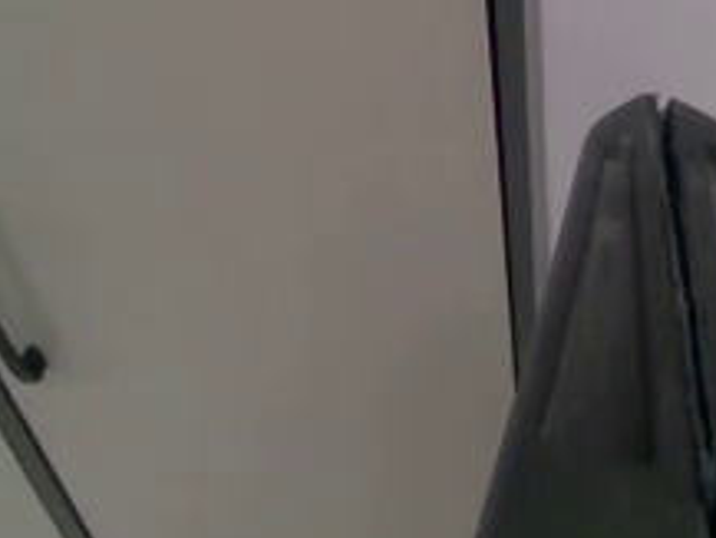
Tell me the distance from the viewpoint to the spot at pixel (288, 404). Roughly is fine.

20 inches.

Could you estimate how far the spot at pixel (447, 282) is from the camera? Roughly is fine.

17 inches.

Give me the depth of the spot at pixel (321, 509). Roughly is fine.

22 inches.

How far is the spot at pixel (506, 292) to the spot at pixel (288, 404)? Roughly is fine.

5 inches.

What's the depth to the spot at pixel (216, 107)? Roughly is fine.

15 inches.

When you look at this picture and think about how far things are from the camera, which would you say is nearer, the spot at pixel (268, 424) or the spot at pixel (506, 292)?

The spot at pixel (506, 292).

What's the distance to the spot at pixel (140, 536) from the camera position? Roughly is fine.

23 inches.

